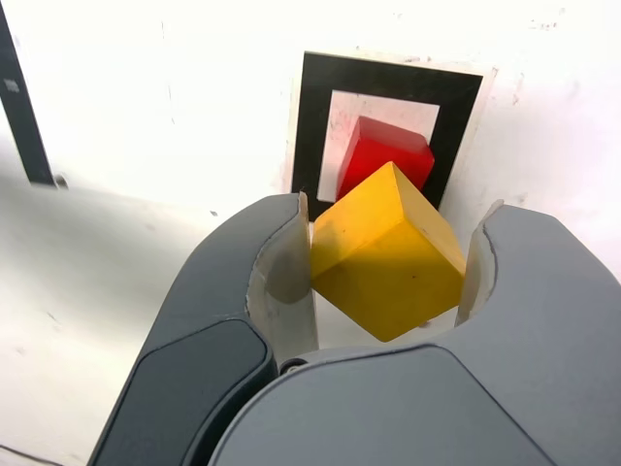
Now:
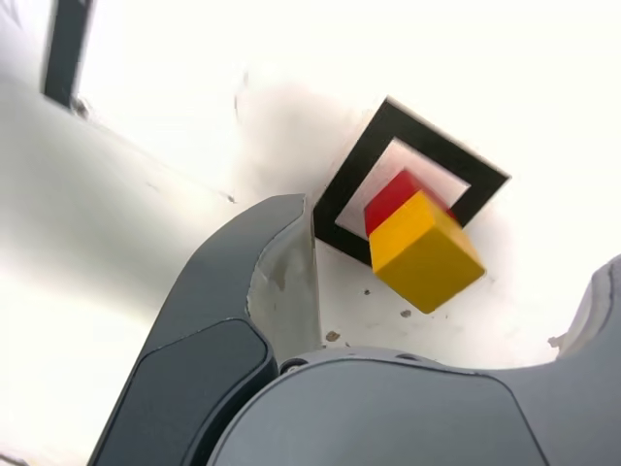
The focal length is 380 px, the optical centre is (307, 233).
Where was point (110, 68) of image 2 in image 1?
[64, 137]
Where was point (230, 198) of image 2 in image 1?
[213, 213]
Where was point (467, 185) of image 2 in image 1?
[437, 106]
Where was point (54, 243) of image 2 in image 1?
[99, 304]
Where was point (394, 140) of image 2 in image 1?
[334, 92]
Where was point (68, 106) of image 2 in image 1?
[53, 183]
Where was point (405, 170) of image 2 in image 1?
[360, 118]
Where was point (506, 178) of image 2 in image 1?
[481, 76]
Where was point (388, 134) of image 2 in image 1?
[325, 88]
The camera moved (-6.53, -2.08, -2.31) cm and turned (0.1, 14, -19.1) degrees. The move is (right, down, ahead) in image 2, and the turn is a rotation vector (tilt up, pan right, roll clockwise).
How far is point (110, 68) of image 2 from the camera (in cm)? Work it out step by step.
In image 1: (64, 137)
Lens distortion: small
Corrected for the turn = (64, 137) rotated by (-0.1, -14, 19.1) degrees = (-33, 11)
Shift in x = -33 - 110 = -143 px
Pixels from centre = -33 - 307 = -340 px
Depth = (focal length * move right - pixels from centre * move ahead) / shift = (380 * (-6.53) - (-340) * (-2.31)) / (-143) = (-2481.4 - 785.4) / (-143) = -3266.8 / (-143) = 22.8 cm
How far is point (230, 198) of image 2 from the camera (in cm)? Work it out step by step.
In image 1: (213, 213)
Lens distortion: small
Corrected for the turn = (213, 213) rotated by (-0.1, -14, 19.1) degrees = (121, 163)
Shift in x = 121 - 230 = -109 px
Pixels from centre = 121 - 307 = -186 px
Depth = (focal length * move right - pixels from centre * move ahead) / shift = (380 * (-6.53) - (-186) * (-2.31)) / (-109) = (-2481.4 - 429.66) / (-109) = -2911.06 / (-109) = 26.7 cm
